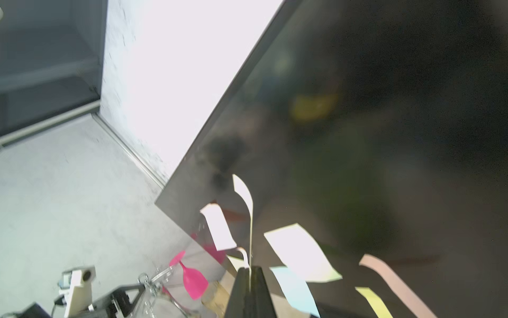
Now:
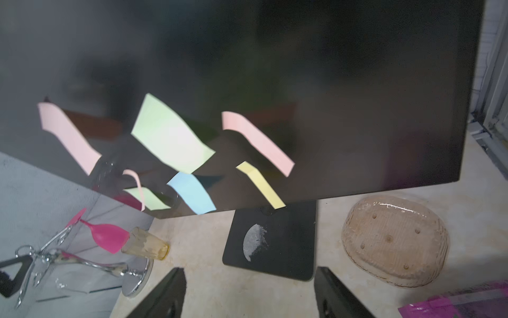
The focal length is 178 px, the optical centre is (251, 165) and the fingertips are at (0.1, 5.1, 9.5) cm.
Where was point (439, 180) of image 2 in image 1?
out of view
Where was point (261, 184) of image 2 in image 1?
[381, 311]
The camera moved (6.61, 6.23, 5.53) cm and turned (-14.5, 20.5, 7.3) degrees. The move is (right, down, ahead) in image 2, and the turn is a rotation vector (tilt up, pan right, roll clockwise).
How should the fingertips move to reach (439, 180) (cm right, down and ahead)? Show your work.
Same point in image 1: out of view, so can't triangulate
Depth by eye ~ 16.8 cm
Right of the camera ~ 17.9 cm
Down from the camera ~ 1.3 cm
Offset = (right, down, depth) - fingertips = (17.9, 1.3, 16.8) - (0.1, 5.1, 9.5) = (17.8, -3.8, 7.3) cm
If I closed now, would that point be between the fingertips? no
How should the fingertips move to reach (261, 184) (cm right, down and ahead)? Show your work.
Same point in image 1: (381, 311)
Lens distortion: small, but non-square pixels can throw off triangulation
Depth by eye ~ 23.4 cm
Right of the camera = (x - centre x) * depth / focal length = (261 - 251) * 23.4 / 178 = 1.3 cm
Down from the camera = (y - centre y) * depth / focal length = (184 - 165) * 23.4 / 178 = 2.5 cm
Offset = (right, down, depth) - fingertips = (1.3, 2.5, 23.4) - (0.1, 5.1, 9.5) = (1.2, -2.6, 13.9) cm
If I closed now, would that point be between the fingertips? no
